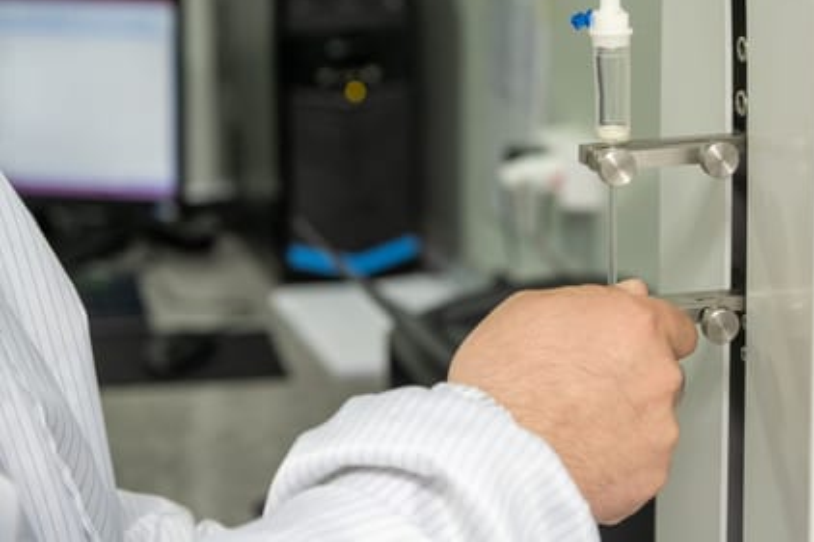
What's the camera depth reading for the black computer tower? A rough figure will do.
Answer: 10 ft
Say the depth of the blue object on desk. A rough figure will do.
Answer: 10 ft
